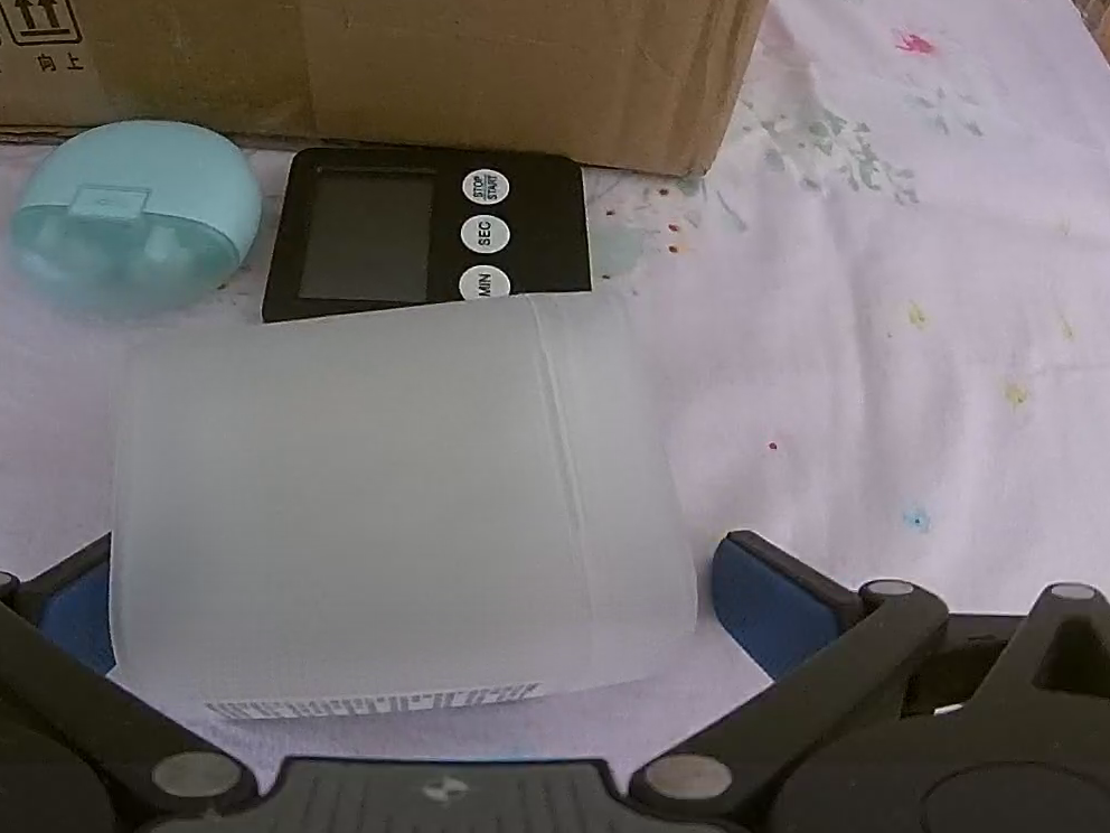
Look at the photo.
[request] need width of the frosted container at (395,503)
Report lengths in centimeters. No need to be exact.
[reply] 6 centimeters.
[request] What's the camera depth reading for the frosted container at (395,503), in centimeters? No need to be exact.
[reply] 12 centimeters.
